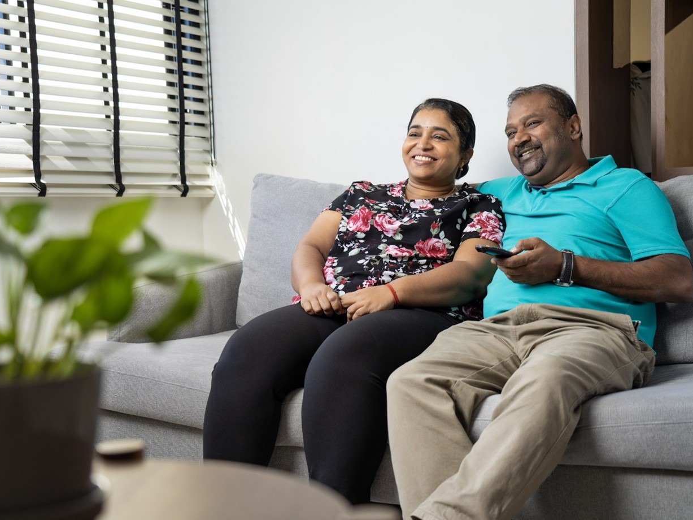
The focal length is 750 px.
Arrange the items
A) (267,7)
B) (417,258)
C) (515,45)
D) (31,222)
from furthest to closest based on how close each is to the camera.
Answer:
(267,7) > (515,45) > (417,258) > (31,222)

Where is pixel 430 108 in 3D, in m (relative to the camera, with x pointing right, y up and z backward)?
(0.24, 0.43, -2.13)

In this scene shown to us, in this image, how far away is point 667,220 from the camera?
5.62ft

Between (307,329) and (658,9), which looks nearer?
(307,329)

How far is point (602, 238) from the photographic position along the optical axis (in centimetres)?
178

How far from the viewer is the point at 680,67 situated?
2227 millimetres

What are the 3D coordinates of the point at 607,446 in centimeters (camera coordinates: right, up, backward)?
(47, -34, -134)

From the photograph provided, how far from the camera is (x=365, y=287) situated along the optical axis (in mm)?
1880

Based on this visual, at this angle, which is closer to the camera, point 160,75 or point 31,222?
point 31,222

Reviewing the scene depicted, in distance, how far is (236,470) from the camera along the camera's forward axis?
749 millimetres

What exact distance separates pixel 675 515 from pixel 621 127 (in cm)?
141

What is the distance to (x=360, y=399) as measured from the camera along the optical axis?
4.98ft

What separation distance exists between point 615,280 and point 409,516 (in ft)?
2.34

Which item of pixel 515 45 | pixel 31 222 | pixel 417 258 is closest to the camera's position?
pixel 31 222

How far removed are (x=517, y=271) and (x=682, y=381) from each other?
407mm

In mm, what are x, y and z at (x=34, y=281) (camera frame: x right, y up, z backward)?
(-215, -15, -515)

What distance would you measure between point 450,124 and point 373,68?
2.33ft

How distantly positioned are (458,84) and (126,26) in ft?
4.45

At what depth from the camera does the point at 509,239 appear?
6.36 feet

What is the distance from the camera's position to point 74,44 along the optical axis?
9.22ft

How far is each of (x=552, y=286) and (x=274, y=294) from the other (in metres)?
0.88

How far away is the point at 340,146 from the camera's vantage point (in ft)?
9.24

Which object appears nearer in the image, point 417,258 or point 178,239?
point 417,258
